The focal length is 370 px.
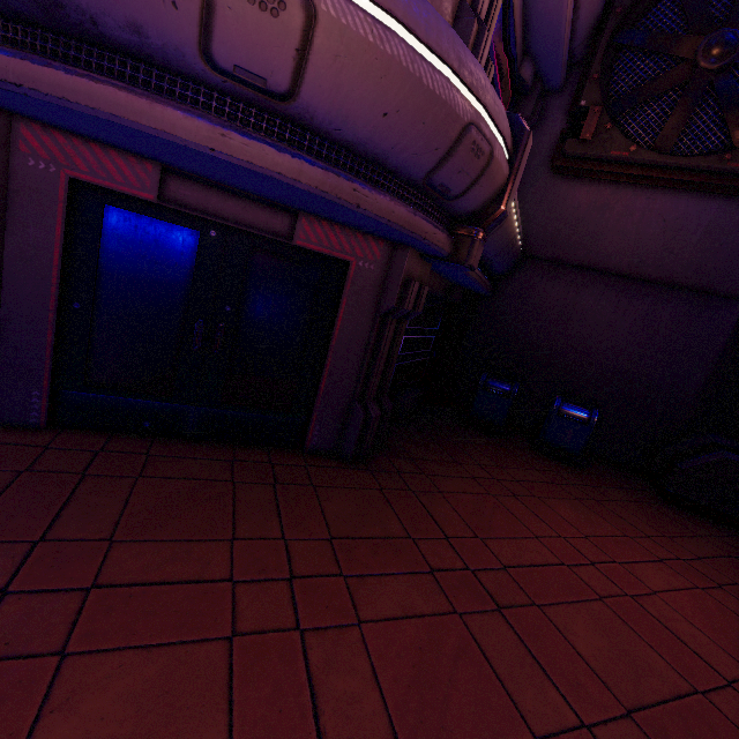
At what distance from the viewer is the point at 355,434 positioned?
16.5 feet

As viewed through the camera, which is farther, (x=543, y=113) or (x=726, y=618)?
(x=543, y=113)

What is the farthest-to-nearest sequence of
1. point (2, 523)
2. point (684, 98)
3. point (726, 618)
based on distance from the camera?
1. point (684, 98)
2. point (726, 618)
3. point (2, 523)

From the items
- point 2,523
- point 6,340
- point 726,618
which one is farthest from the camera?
point 726,618

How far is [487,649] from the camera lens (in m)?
2.79

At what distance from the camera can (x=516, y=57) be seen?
710cm

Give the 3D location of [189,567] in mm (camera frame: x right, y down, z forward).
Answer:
(-1351, 1490, 2779)

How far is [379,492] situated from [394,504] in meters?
0.25

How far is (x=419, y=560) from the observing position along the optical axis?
11.6 feet

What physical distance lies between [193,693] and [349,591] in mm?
1239

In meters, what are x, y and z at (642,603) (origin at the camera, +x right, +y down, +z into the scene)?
(2.83, 2.42, 3.83)

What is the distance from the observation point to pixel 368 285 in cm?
463

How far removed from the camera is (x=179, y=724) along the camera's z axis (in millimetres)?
1870

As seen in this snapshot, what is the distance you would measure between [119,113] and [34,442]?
126 inches

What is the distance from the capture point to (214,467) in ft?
13.5

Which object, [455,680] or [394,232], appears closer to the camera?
[455,680]

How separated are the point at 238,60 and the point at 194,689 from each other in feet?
12.7

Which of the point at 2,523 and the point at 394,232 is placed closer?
the point at 2,523

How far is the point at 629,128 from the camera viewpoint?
756cm

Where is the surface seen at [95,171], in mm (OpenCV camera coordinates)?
(-2576, -1860, 3471)

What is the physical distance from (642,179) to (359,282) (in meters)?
7.15

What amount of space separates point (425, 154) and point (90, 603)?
421 centimetres

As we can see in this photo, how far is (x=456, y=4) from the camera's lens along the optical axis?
13.3 ft
